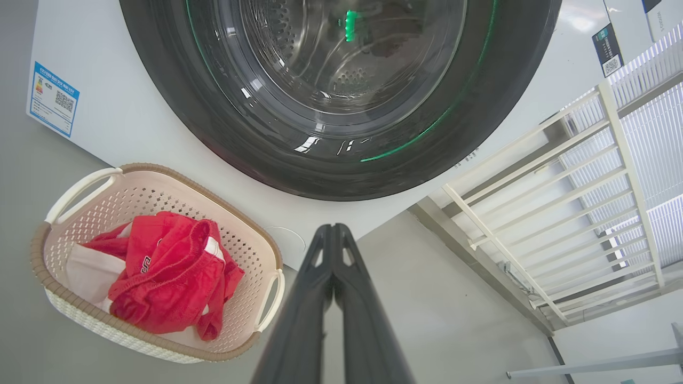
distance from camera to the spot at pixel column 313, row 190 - 42.5 cm
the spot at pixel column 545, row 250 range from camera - 167.2 cm
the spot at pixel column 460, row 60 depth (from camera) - 31.8 cm
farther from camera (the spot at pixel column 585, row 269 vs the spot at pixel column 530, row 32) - The spot at pixel column 585, row 269
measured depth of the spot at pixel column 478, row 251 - 173.3 cm
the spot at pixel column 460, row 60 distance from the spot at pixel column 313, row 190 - 27.4 cm
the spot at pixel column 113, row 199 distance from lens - 34.6 cm
